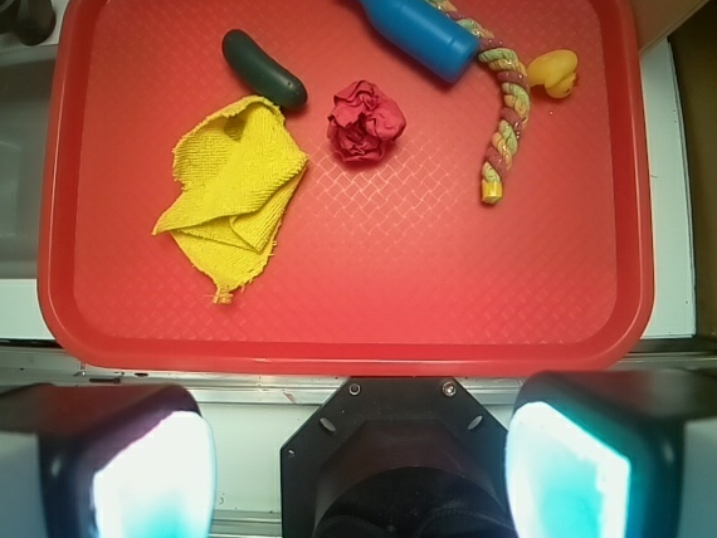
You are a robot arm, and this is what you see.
The spot at pixel column 435, row 38 lies at roughly 250 mm from the camera.
The Euclidean distance from the duck at column 554, row 73 to the spot at pixel column 447, row 206 measures 107 mm.
The vector from the spot at pixel column 505, row 331 to the spot at pixel column 435, row 38 has a length of 188 mm.
The estimated depth of the spot at pixel column 505, row 331 from the camera is 264 mm.
The camera sees the duck at column 554, row 73 at a depth of 256 mm.
